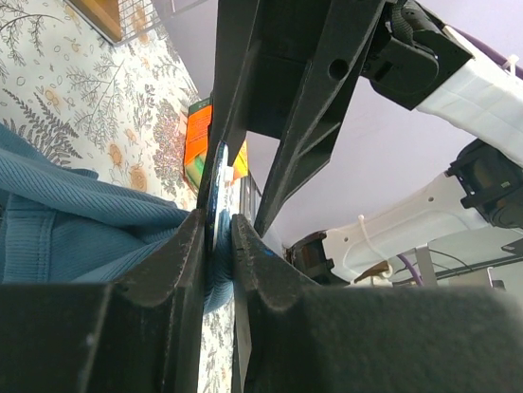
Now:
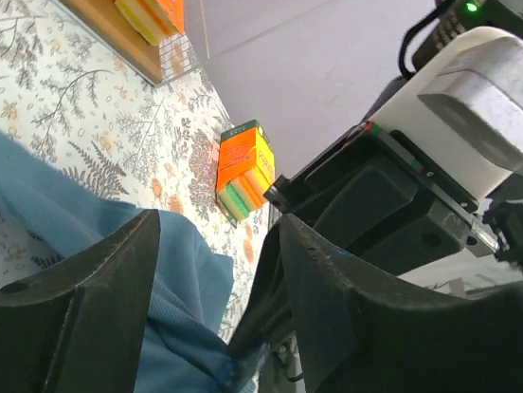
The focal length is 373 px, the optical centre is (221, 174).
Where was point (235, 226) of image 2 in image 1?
hidden
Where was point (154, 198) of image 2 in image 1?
[113, 166]
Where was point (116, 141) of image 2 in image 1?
[65, 98]
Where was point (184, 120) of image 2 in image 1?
[147, 86]
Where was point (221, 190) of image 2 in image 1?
[189, 164]
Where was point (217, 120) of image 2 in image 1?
[184, 92]
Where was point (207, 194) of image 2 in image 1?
[174, 167]
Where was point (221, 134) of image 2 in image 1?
[188, 107]
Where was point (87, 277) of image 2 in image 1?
on the gripper
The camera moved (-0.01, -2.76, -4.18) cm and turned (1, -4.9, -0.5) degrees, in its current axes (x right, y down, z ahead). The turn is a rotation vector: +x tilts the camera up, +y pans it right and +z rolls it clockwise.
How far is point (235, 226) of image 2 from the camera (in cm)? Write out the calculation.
Match in image 1: hidden, so can't triangulate
Estimated depth ≈ 57.4 cm
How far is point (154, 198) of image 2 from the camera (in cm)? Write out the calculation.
Match in image 1: (113, 166)
Lens distortion: small
Corrected for the turn = (113, 166) rotated by (-1, 4.9, 0.5) degrees = (147, 172)
Parallax in y = 172 - 198 = -26 px
Pixels from centre = 172 - 174 = -2 px
Depth = (focal length × move down - pixels from centre × move ahead) / parallax = (373 × (-2.76) - (-2) × (-4.18)) / (-26) = (-1029.48 - 8.36) / (-26) = -1037.84 / (-26) = 39.9 cm
